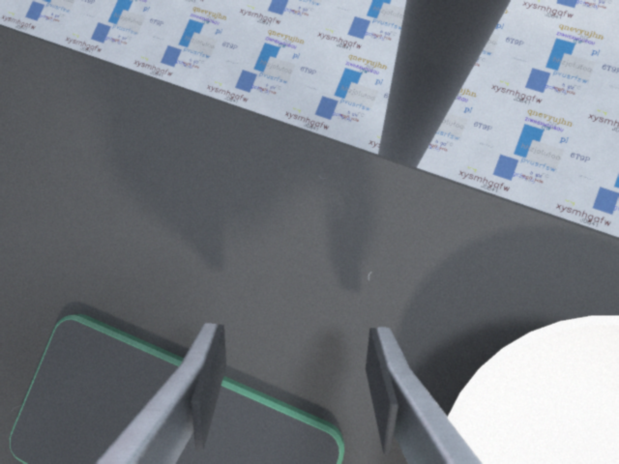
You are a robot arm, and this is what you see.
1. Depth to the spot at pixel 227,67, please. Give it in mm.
1182mm
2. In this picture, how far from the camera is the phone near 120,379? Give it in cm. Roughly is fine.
18cm
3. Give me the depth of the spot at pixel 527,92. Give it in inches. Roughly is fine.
42in
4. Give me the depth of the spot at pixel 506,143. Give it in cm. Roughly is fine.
106cm
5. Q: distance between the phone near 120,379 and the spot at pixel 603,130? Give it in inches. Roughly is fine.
50in
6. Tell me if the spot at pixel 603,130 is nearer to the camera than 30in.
No
